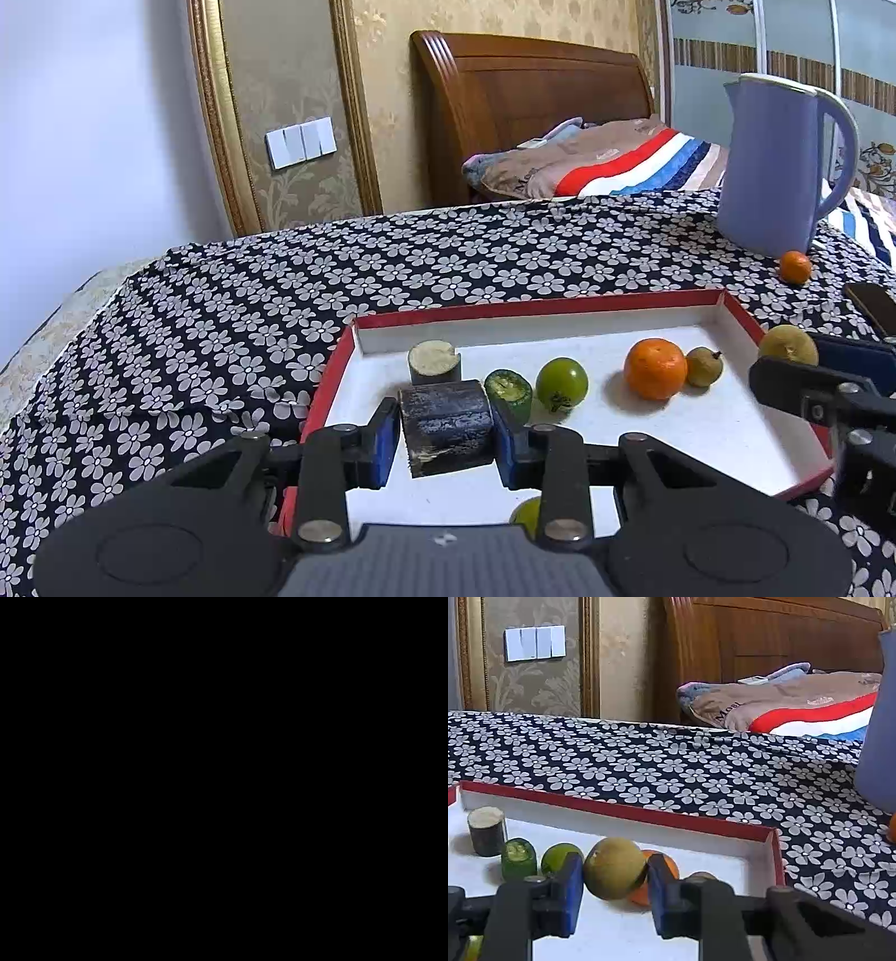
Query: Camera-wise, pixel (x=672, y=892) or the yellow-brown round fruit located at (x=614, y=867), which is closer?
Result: Pixel (x=672, y=892).
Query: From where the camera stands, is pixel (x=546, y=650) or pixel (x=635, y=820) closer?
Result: Pixel (x=635, y=820).
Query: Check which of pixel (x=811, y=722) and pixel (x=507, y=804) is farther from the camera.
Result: Pixel (x=811, y=722).
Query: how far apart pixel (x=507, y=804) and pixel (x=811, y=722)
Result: ~96.6 centimetres.
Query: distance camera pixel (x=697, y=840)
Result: ~35.0 centimetres.
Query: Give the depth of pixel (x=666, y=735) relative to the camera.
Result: ~63.4 centimetres.
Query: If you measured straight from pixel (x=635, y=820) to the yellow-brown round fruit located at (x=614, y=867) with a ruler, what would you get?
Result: ~22.0 centimetres.
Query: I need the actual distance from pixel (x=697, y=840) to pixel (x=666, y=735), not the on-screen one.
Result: ~31.2 centimetres.
